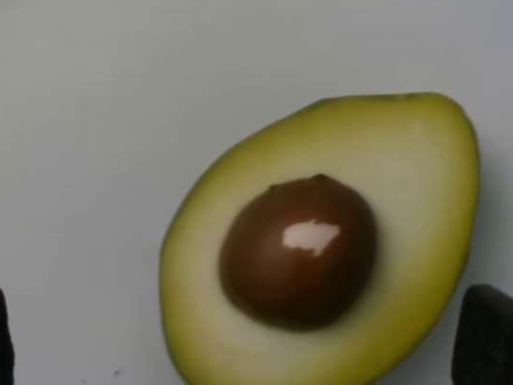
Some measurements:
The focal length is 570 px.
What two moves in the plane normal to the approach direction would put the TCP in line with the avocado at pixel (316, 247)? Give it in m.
0.020 right / 0.007 up

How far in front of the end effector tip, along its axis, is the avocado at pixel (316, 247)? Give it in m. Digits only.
0.012

